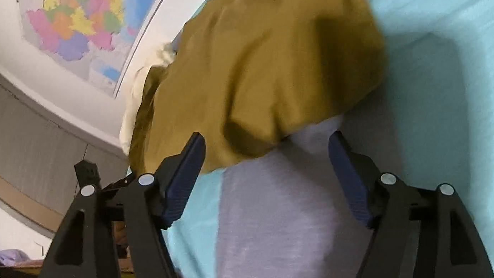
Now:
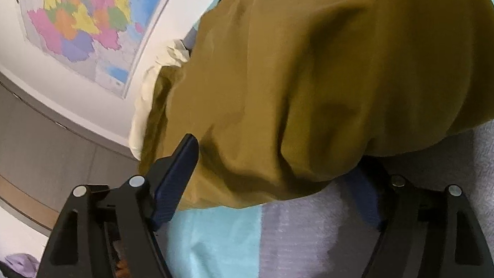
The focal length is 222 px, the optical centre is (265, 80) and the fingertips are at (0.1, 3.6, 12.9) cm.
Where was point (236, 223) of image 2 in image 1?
[204, 191]
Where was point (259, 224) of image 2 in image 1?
[220, 187]
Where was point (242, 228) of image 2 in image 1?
[208, 194]
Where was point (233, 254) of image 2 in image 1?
[201, 217]
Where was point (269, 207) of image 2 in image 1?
[227, 173]
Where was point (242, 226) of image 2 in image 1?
[208, 192]
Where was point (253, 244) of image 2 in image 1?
[215, 205]
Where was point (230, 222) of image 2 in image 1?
[201, 191]
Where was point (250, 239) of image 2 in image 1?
[213, 202]
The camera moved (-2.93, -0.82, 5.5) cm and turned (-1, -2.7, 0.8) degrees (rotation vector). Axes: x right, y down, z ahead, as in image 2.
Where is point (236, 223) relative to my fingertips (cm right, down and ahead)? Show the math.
In image 1: (204, 191)
Lens distortion: too large to triangulate
Depth by eye ≈ 16.5 cm
Right of the camera ≈ -2.6 cm
Down from the camera ≈ 12.6 cm
From the fingertips = (right, down, depth) - fingertips = (-2.6, 12.6, 16.5) - (0.1, 3.6, 12.9) = (-2.7, 9.0, 3.6) cm
Would the fingertips close on that exact spot? no
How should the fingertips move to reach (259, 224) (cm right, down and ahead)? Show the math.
In image 1: (220, 187)
Lens distortion: too large to triangulate
Depth by eye ≈ 14.6 cm
Right of the camera ≈ -0.5 cm
Down from the camera ≈ 11.2 cm
From the fingertips = (right, down, depth) - fingertips = (-0.5, 11.2, 14.6) - (0.1, 3.6, 12.9) = (-0.6, 7.6, 1.7) cm
Would the fingertips close on that exact spot? no
